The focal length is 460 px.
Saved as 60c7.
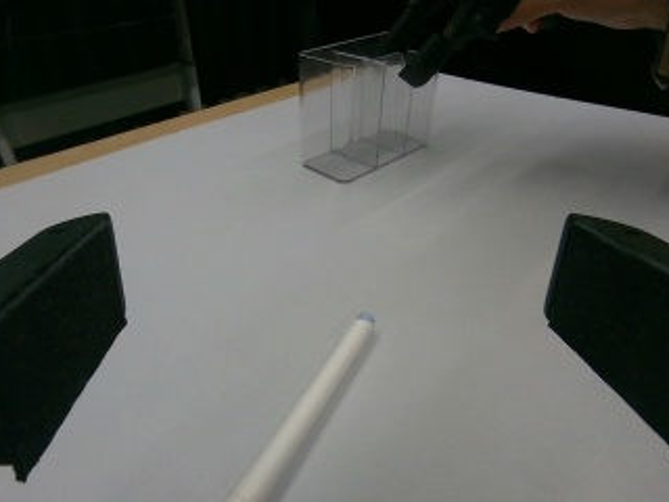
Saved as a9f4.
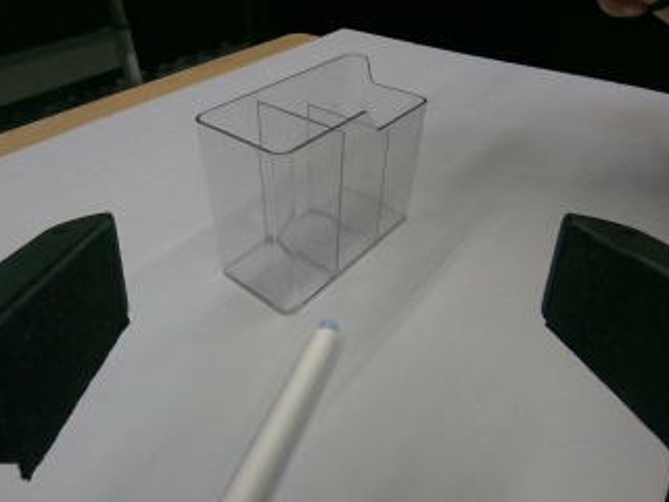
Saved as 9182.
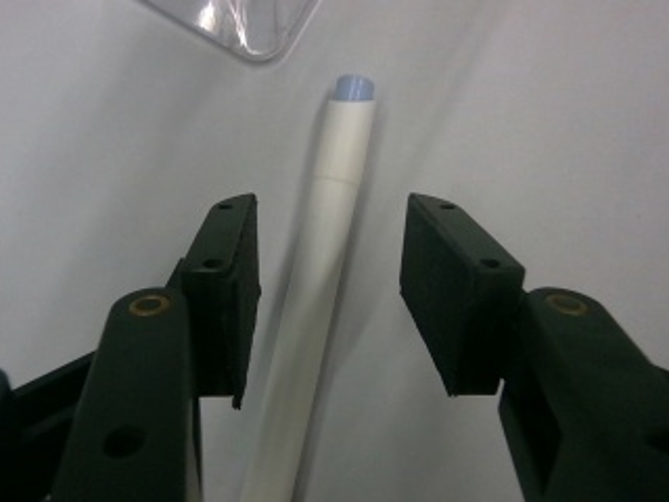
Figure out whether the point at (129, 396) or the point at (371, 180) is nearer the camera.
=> point at (129, 396)
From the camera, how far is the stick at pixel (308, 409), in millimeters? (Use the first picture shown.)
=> 208
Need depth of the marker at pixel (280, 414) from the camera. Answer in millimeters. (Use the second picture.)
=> 200
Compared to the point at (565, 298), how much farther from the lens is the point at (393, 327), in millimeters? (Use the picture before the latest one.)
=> 165
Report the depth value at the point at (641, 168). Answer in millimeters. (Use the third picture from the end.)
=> 440
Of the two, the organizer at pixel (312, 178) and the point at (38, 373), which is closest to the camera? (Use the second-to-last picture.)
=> point at (38, 373)
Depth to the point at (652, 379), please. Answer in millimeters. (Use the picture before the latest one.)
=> 75
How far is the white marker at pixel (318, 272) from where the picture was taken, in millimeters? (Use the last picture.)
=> 118
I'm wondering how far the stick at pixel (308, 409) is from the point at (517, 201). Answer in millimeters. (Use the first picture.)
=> 268
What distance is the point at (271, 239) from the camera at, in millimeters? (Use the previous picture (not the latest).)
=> 231
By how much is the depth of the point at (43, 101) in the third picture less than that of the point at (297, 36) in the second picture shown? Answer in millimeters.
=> 624
